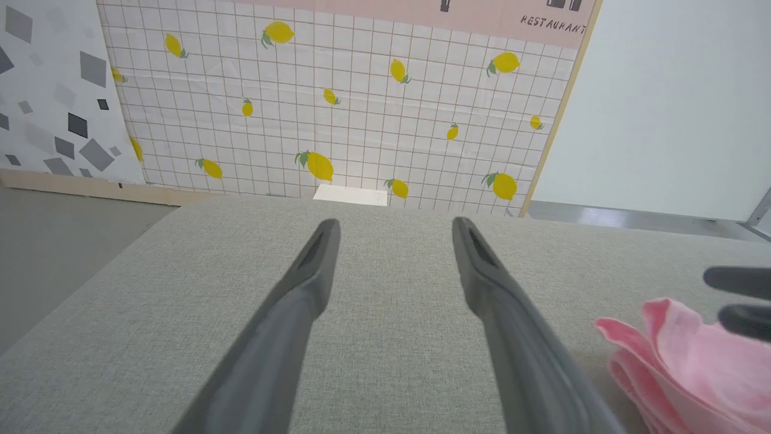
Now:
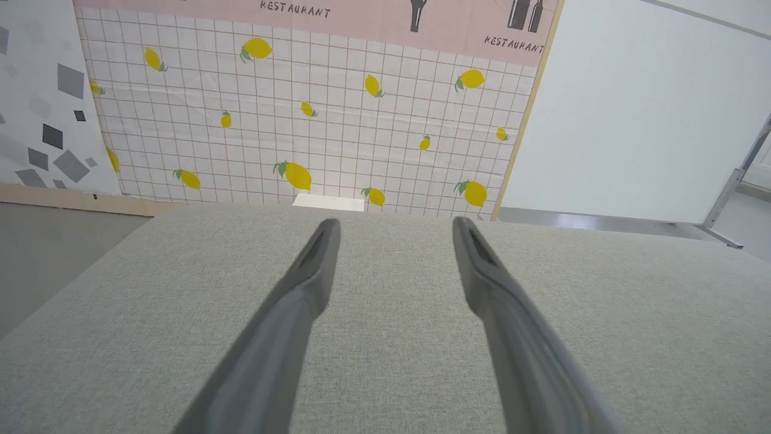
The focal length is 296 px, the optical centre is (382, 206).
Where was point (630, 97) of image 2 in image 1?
[677, 84]
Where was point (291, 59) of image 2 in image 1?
[313, 44]
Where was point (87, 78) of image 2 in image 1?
[109, 66]
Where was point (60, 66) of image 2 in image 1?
[83, 54]
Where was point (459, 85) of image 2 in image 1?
[491, 70]
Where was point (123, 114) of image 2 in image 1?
[145, 103]
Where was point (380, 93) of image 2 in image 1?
[407, 78]
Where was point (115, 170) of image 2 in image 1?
[139, 159]
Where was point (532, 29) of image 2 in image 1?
[574, 7]
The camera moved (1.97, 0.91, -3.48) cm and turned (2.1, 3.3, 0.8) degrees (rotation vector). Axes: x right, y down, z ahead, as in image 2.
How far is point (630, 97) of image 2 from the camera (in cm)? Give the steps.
Match in image 1: (677, 84)
Lens distortion: too large to triangulate
Depth by eye ≈ 104.8 cm
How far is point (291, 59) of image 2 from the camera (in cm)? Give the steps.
Match in image 1: (313, 44)
Lens distortion: small
With the camera's turn undone = (313, 44) rotated by (-2.1, -3.3, -0.8) degrees = (294, 57)
Disparity in x = 294 - 291 = 3 px, too small to triangulate
Depth by eye ≈ 79.3 cm
